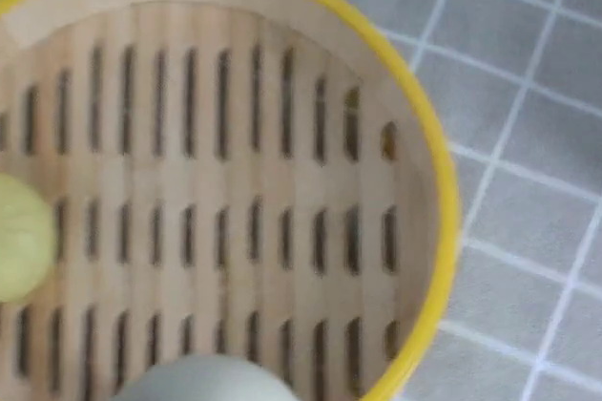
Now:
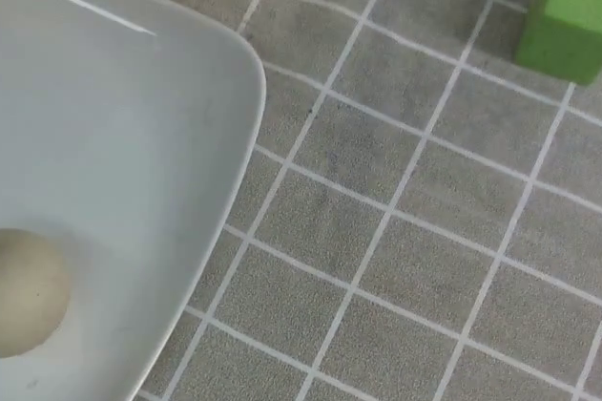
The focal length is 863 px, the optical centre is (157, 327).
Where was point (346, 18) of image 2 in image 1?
out of view
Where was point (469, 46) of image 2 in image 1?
out of view
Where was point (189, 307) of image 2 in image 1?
out of view
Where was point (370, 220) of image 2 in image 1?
out of view
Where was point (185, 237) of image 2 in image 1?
out of view
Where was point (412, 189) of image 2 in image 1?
out of view
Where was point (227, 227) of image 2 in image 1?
out of view
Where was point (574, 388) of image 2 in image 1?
out of view
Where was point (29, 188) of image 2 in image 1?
out of view
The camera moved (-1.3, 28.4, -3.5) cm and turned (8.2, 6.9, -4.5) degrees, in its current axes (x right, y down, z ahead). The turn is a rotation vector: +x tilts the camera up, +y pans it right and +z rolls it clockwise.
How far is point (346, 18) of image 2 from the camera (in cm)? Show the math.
Same point in image 1: out of view, so can't triangulate
Estimated depth ≈ 39.7 cm
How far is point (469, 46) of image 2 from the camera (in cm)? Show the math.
Same point in image 1: out of view, so can't triangulate
Estimated depth ≈ 39.3 cm
